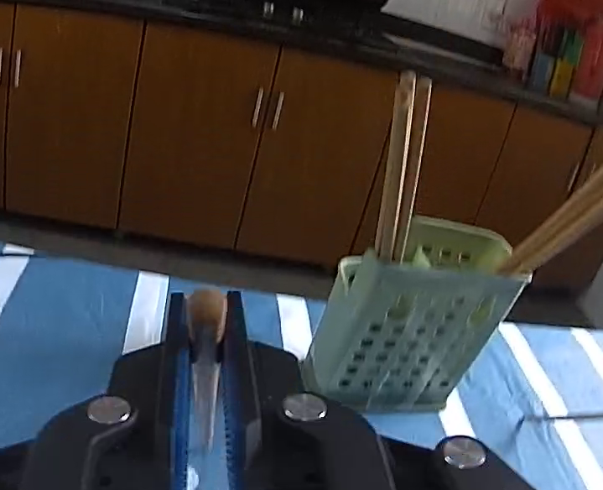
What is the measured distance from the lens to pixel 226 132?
142.6 centimetres

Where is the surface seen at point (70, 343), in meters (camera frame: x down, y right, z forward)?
(0.079, -0.171, 0.358)

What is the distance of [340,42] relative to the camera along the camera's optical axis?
1.371 m

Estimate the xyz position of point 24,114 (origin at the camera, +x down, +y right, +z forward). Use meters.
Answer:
(-0.368, -0.791, 1.296)

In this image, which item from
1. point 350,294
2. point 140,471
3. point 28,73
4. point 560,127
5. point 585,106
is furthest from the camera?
point 585,106

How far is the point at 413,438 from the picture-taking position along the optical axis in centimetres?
38.1

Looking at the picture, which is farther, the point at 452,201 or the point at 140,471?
the point at 452,201

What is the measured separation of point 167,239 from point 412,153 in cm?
144.4

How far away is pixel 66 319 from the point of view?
1.244ft

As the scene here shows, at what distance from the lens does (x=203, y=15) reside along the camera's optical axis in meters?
1.268

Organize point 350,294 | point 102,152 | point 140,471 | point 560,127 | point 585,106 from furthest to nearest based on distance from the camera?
point 585,106 → point 560,127 → point 102,152 → point 350,294 → point 140,471

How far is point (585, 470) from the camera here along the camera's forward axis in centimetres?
38.2

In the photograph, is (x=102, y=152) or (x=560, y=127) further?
(x=560, y=127)

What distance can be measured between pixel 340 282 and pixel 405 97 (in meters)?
0.167

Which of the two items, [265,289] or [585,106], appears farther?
[585,106]

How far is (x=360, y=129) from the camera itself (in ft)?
4.860

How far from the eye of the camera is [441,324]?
13.91 inches

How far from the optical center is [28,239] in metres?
1.440

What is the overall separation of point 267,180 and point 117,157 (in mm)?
447

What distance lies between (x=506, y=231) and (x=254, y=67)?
105.8 cm

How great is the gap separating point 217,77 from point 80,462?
54.36 inches

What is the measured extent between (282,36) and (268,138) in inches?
11.72

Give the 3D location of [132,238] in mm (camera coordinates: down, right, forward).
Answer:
(-16, -549, 1620)
